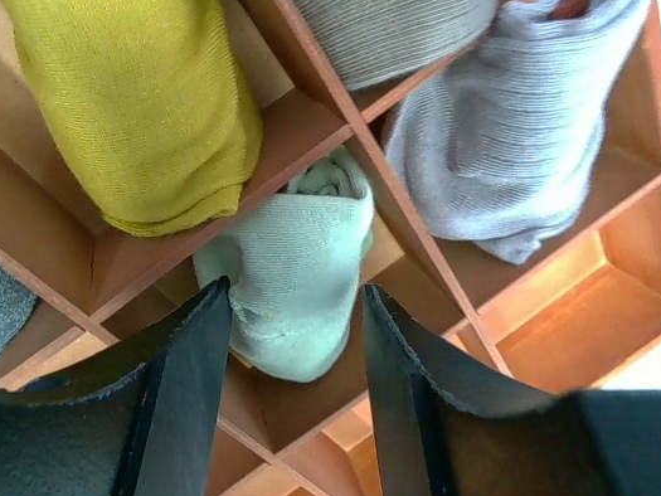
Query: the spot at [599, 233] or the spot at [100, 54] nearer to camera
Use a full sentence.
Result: Looking at the spot at [599, 233] and the spot at [100, 54], the camera sits closer to the spot at [100, 54].
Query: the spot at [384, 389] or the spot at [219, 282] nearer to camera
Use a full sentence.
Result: Looking at the spot at [384, 389] and the spot at [219, 282], the camera sits closer to the spot at [384, 389].
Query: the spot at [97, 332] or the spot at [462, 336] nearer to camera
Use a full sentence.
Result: Looking at the spot at [97, 332] and the spot at [462, 336], the camera sits closer to the spot at [97, 332].
